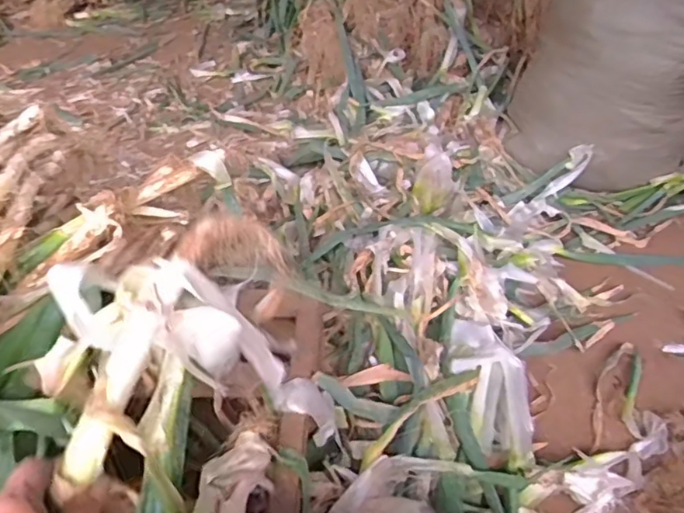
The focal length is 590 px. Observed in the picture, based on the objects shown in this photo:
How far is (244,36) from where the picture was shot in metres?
2.49

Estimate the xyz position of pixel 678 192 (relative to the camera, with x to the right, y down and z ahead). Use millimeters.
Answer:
(891, -172, 1564)

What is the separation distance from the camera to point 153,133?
6.090 ft

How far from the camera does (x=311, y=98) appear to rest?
192.8 centimetres

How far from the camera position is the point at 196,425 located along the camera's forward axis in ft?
3.31

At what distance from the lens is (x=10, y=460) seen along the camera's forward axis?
1.774 feet

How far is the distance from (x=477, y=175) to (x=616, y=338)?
57.5 cm

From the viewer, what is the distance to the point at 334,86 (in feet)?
6.34

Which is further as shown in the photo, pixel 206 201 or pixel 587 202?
pixel 587 202

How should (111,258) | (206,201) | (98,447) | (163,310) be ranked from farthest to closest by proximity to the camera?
(206,201), (111,258), (163,310), (98,447)

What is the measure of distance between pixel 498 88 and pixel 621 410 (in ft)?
3.78

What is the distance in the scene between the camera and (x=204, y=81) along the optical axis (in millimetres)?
2135

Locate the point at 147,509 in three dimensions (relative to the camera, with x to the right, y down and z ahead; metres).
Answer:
(-0.163, 0.211, 0.508)

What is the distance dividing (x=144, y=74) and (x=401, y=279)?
1.58 metres

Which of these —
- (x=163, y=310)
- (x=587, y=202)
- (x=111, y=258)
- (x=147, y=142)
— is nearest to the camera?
(x=163, y=310)

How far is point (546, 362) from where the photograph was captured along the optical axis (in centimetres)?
114.1

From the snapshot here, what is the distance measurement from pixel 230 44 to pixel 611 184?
161.7 centimetres

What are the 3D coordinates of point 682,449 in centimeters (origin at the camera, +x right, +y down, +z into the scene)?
(55.0, 31.2, 97.5)

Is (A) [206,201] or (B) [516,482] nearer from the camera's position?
(B) [516,482]

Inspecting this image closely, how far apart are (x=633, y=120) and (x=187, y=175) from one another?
110.6 centimetres

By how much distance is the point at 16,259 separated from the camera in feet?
2.36

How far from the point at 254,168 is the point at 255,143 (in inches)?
8.87

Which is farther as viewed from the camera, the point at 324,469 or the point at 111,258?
the point at 324,469
